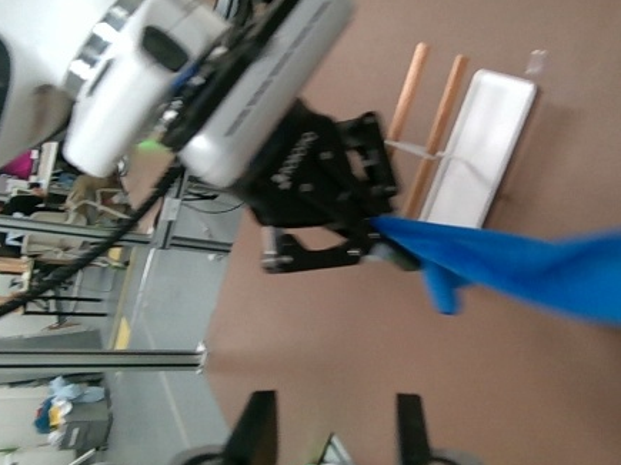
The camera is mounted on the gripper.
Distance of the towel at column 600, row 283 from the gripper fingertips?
237 mm.
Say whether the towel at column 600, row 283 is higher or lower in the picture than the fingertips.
Higher.
